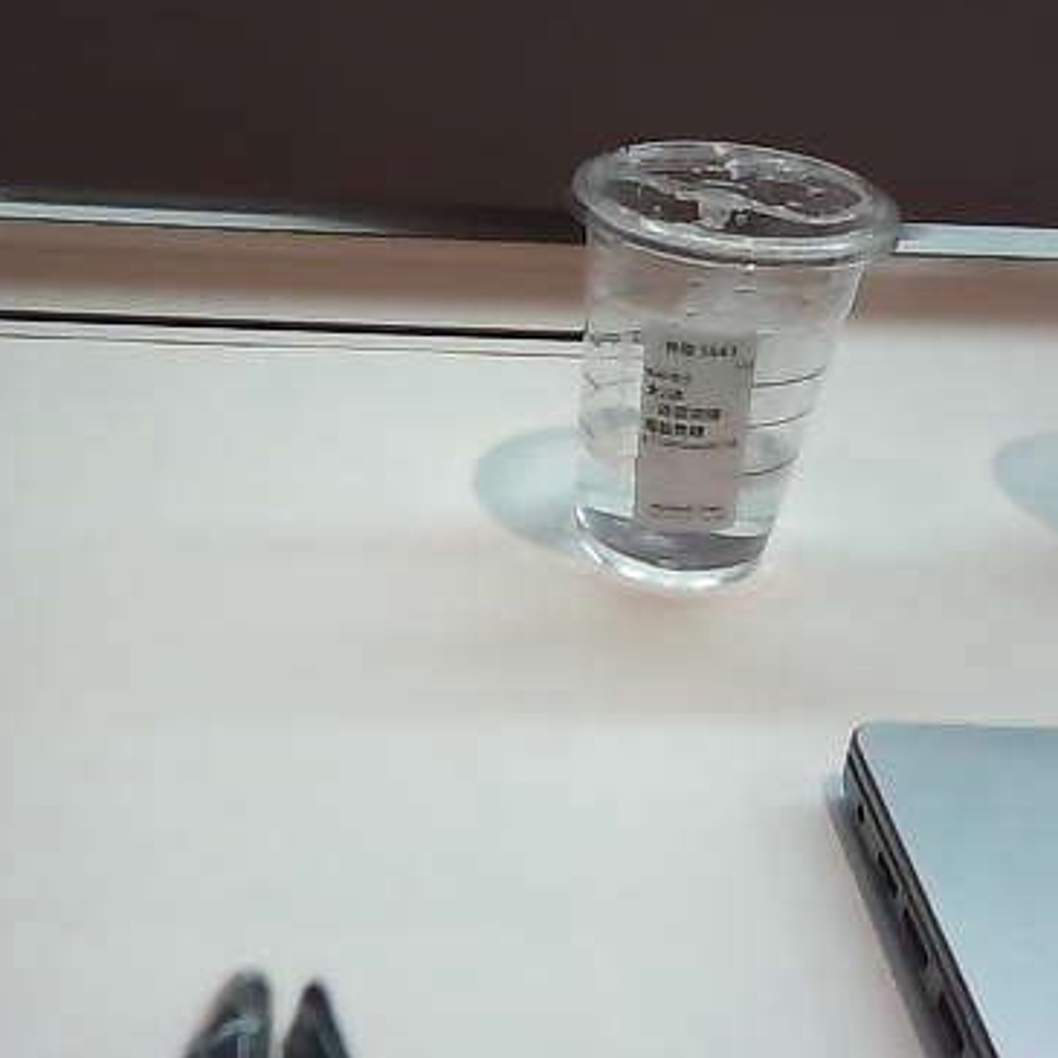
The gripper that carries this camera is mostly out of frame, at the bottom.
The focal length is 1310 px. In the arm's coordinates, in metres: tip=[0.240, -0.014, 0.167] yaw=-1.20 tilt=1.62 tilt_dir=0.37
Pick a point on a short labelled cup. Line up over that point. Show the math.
Short labelled cup: at (726, 363)
Going straight down, the gripper lands: below the picture
Offset right in the picture ≈ 0.103 m
Offset up in the picture ≈ 0.303 m
Picture right, in the arm's axes = (cos(yaw), sin(yaw)) = (cos(-1.20), sin(-1.20)) = (0.362, -0.932)
Picture up, in the arm's axes = (-sin(yaw), cos(yaw)) = (0.932, 0.362)
Move = offset right * picture right + offset up * picture up = 0.103 * (0.362, -0.932) + 0.303 * (0.932, 0.362) = (0.320, 0.014) m
Target = tip + move = (0.240, -0.014) + (0.320, 0.014) = (0.560, 0.000) m
Distance to move = sqrt(0.320^2 + 0.014^2) = 0.320 m
Lined up already (within 0.02 m)? 0.320 >= 0.02, so no
